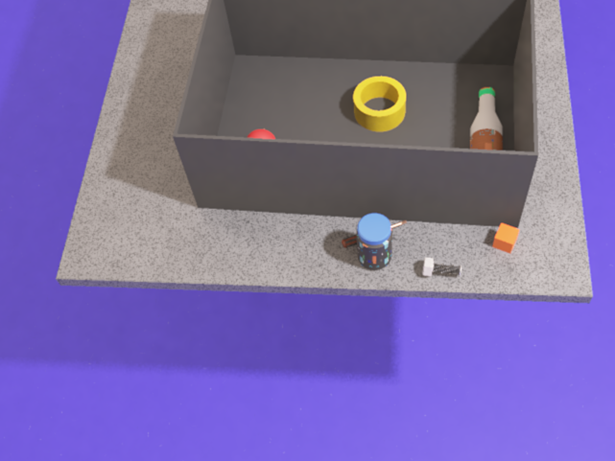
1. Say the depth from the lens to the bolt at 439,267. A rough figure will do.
1.4 m
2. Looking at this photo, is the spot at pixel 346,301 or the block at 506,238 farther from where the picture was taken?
the spot at pixel 346,301
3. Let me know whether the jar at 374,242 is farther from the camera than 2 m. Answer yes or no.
no
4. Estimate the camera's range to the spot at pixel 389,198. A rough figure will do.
1.4 m
